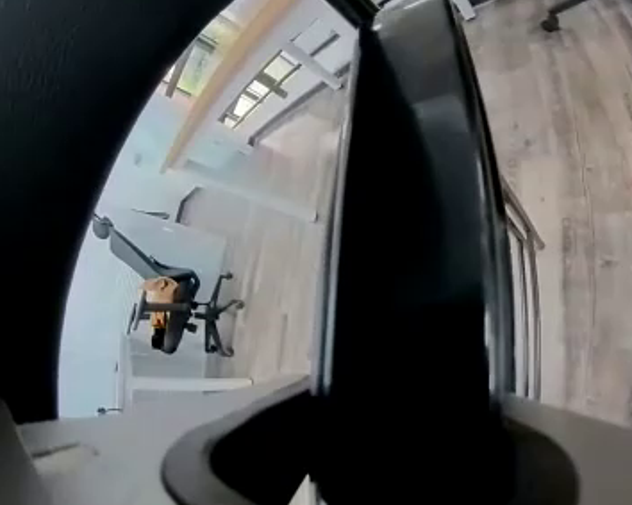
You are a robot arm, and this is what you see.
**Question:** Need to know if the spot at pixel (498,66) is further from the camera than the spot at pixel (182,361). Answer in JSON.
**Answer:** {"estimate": false}

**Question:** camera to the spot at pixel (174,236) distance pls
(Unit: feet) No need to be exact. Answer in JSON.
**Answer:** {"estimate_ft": 8}

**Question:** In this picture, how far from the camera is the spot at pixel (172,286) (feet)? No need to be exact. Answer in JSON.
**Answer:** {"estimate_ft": 6}

